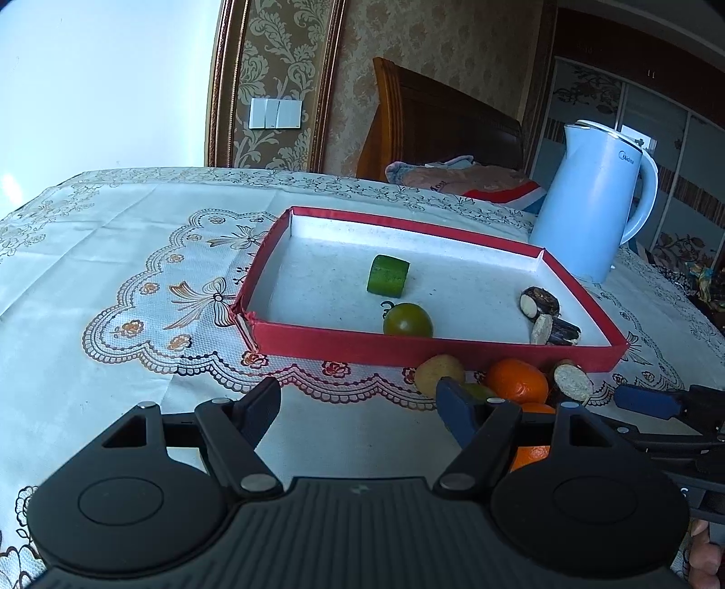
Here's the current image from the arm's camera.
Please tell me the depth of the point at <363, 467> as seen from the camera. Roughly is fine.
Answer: 159 millimeters
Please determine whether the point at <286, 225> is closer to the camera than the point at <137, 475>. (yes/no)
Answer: no
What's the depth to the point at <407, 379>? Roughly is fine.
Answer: 218 millimeters
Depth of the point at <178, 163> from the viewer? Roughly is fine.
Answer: 757 millimeters
